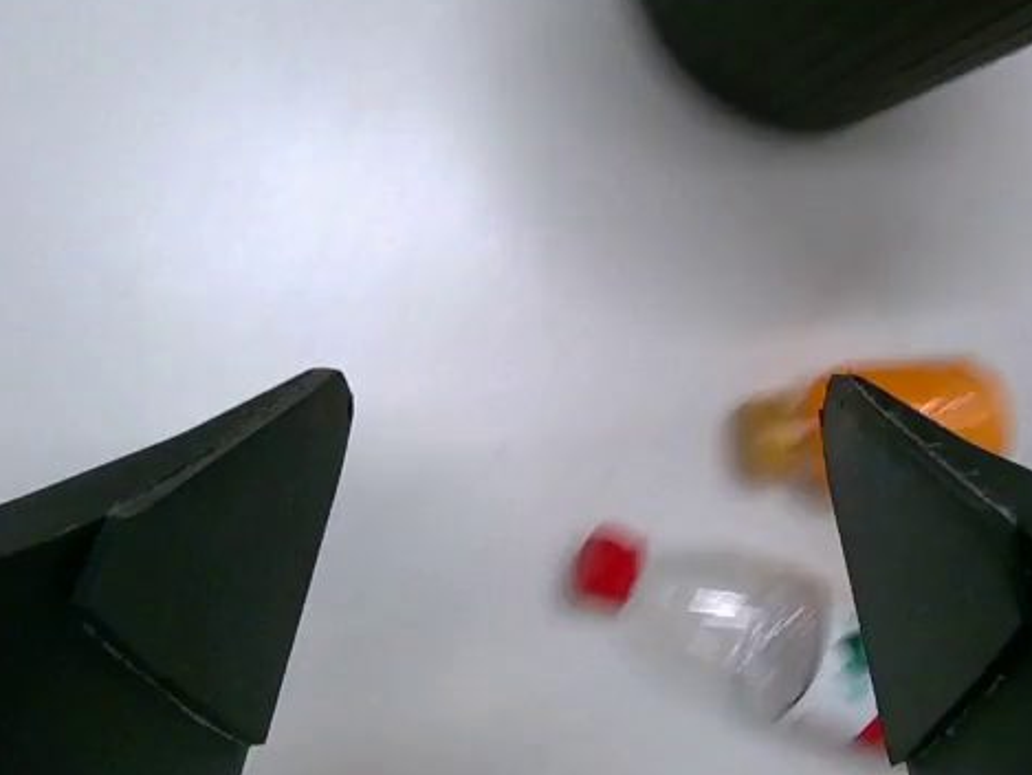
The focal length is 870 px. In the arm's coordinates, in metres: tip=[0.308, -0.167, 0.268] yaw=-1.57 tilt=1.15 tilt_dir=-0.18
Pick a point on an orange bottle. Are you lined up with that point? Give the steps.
Orange bottle: pixel (960, 395)
Spot straight below the gripper: (394, 456)
Offset right in the picture ≈ 0.249 m
Offset up in the picture ≈ 0.029 m
Picture right, in the arm's axes = (cos(yaw), sin(yaw)) = (cos(-1.57), sin(-1.57)) = (0.001, -1.000)
Picture up, in the arm's axes = (-sin(yaw), cos(yaw)) = (1.000, 0.001)
Move = offset right · picture right + offset up · picture up = 0.249 · (0.001, -1.000) + 0.029 · (1.000, 0.001) = (0.029, -0.249) m
Goal = tip + move = (0.308, -0.167) + (0.029, -0.249) = (0.337, -0.416) m
Length of the move = √(0.029² + (-0.249)²) = 0.251 m
Lined up (within 0.02 m)? 0.251 ≥ 0.02, so no
